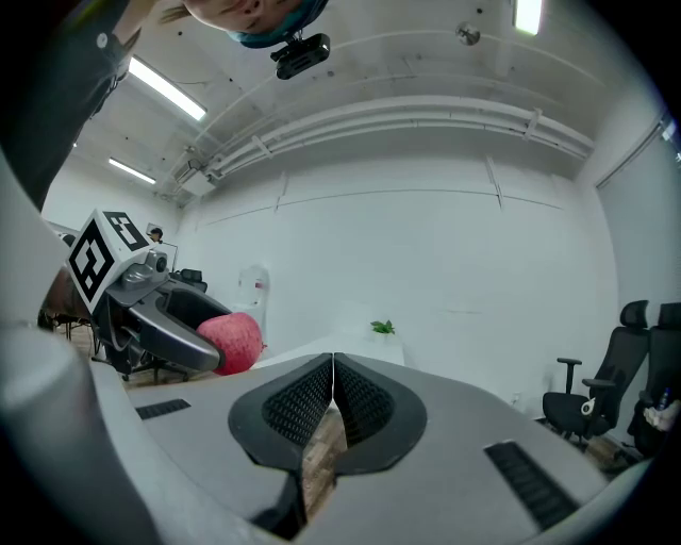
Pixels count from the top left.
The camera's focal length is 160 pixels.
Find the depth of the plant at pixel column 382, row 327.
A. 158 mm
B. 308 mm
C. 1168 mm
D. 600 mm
C
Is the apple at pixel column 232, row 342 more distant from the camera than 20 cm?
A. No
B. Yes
A
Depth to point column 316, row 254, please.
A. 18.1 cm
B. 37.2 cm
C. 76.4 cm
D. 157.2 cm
D
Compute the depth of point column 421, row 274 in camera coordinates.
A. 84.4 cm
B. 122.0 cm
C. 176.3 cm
B
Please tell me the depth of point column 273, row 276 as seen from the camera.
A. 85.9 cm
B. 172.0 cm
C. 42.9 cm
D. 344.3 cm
B
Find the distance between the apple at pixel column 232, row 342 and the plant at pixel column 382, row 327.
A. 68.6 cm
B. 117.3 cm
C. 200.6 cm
B
